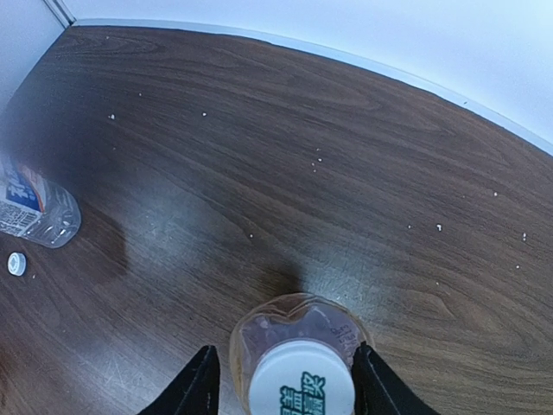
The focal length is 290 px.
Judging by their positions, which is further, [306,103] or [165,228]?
[306,103]

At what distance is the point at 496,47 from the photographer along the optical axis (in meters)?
0.226

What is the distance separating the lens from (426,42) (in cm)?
27.4

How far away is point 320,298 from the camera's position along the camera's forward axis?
0.245 metres

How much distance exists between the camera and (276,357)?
0.075m

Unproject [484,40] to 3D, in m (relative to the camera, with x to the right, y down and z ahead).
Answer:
(0.221, -0.179, 0.229)

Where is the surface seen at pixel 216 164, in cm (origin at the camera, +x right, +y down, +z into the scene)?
(-6.7, -4.2, 29.8)

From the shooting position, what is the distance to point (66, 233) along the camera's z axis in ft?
0.896

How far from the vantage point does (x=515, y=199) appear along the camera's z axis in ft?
0.846

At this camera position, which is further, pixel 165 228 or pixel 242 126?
pixel 242 126

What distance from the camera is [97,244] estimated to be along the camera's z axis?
28.2cm

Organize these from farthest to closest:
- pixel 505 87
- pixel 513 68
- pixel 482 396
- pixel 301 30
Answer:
1. pixel 301 30
2. pixel 505 87
3. pixel 513 68
4. pixel 482 396

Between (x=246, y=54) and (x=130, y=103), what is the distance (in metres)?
0.169

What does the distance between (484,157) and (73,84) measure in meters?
0.607

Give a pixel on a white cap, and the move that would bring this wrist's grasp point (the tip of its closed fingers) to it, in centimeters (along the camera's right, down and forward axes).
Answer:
[301,380], offset (0.4, -0.6, -2.1)

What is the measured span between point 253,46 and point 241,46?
0.017 m

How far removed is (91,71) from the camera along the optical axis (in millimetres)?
379

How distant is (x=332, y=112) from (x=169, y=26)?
31.5cm
